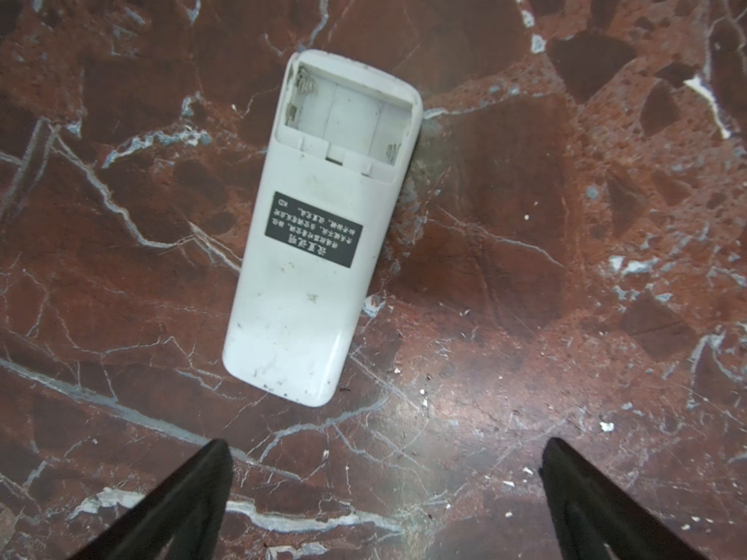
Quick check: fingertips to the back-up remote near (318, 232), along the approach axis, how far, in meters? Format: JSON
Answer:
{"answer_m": 0.059}
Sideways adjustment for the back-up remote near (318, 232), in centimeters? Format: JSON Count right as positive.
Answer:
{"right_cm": -2.6}
